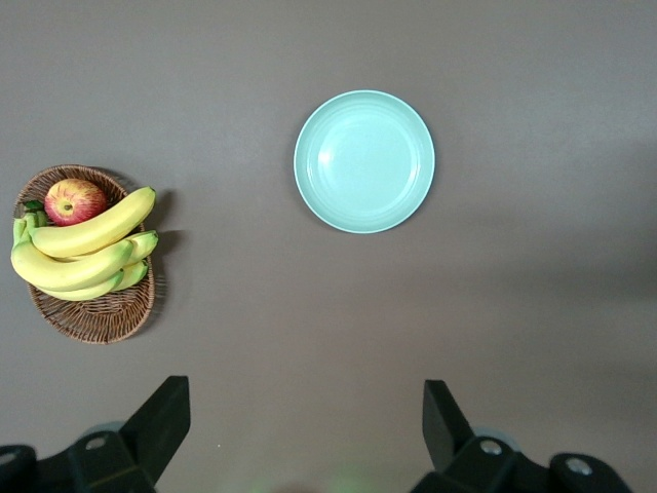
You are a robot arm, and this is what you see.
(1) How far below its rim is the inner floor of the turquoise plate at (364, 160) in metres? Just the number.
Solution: 0.014
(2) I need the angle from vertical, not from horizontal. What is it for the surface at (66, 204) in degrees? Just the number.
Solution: 82
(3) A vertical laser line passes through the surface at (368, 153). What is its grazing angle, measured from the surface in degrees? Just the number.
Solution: 89
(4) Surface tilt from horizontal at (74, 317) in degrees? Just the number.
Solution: 34
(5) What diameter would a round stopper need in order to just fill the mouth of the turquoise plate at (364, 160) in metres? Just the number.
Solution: 0.186
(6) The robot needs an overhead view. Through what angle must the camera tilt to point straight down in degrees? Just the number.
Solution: 11
